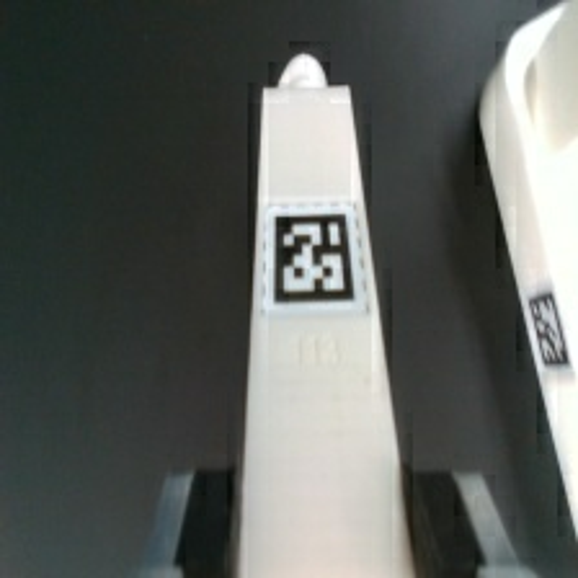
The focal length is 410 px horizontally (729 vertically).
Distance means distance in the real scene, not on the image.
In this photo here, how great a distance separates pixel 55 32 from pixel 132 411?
0.410 ft

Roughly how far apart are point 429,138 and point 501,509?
11.0 centimetres

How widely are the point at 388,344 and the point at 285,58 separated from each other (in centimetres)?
10.1

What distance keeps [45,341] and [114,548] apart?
0.232 ft

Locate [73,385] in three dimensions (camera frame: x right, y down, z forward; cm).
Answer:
(-11.4, 3.0, 21.2)

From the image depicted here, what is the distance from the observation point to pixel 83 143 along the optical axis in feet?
0.720

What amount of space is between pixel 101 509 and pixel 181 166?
10.7 centimetres

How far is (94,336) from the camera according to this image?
8.38 inches

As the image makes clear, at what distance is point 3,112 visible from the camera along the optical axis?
0.222m

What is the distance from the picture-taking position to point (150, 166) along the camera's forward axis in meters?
0.217

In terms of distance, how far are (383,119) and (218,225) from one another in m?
0.092

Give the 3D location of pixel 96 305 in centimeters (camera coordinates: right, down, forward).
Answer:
(-10.3, 0.6, 21.4)

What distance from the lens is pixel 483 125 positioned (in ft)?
0.677

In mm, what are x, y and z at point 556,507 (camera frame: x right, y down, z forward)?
(128, 61, 198)

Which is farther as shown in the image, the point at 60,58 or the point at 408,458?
the point at 60,58

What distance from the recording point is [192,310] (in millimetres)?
211

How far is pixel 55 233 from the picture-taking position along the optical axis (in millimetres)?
217

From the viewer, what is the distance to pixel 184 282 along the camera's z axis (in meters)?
0.212

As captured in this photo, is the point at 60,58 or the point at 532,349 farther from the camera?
the point at 60,58

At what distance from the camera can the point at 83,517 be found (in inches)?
8.18
